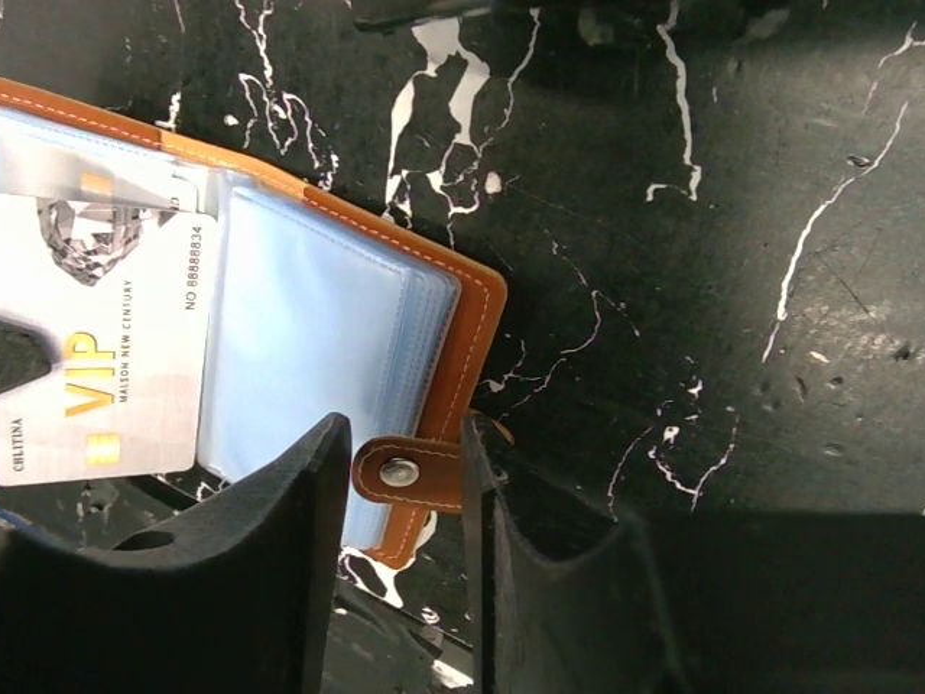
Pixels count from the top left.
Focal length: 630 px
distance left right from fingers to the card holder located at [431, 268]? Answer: 0.007 m right
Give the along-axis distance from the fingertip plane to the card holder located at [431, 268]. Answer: 0.026 m
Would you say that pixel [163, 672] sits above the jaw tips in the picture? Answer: No
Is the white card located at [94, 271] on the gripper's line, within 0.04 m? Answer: No
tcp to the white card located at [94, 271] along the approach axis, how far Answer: 0.039 m
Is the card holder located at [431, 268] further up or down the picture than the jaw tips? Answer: Up
